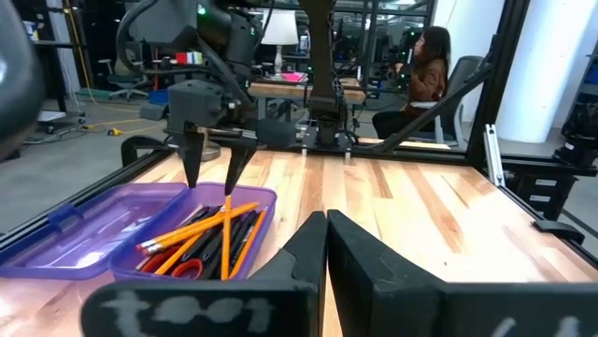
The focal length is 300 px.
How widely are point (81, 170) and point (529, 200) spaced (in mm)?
3025

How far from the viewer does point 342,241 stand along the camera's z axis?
8.2 centimetres

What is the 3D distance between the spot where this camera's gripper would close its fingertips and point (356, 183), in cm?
50.3

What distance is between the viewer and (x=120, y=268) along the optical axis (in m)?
0.304

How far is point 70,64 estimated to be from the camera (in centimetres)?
436.1

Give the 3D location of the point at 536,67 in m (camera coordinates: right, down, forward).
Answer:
(2.704, -1.190, 3.434)

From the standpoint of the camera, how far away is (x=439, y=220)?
0.489 m

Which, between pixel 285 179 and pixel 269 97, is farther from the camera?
pixel 269 97

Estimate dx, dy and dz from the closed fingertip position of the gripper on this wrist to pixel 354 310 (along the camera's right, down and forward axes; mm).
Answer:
(3, 15, -36)

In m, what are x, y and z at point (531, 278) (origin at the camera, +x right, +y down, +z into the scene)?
(0.282, 0.131, 0.367)

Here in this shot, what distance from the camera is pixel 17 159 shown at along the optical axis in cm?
269.3

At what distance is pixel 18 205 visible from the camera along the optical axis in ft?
6.535

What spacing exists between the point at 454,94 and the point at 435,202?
283mm

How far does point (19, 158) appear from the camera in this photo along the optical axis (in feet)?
8.918

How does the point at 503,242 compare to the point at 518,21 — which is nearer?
the point at 503,242

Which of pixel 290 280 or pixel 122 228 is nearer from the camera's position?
pixel 290 280

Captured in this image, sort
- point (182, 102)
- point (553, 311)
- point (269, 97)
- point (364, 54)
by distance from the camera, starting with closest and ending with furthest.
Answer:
point (553, 311)
point (182, 102)
point (269, 97)
point (364, 54)

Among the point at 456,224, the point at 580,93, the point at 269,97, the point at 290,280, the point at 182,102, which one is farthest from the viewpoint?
the point at 580,93

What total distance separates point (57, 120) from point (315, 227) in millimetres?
4484

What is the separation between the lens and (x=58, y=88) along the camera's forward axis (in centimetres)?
368.1

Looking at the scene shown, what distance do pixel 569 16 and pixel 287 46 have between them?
321.6 centimetres

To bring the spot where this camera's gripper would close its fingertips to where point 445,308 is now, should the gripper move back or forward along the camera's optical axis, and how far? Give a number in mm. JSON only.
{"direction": "back", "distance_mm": 72}

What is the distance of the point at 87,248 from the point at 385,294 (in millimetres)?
428

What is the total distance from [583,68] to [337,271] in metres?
5.155

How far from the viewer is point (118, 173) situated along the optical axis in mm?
541

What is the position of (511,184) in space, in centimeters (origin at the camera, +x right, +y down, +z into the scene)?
(51.7, 3.2, 73.7)

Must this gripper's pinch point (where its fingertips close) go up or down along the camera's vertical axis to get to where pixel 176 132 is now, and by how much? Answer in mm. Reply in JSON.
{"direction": "up", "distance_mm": 64}
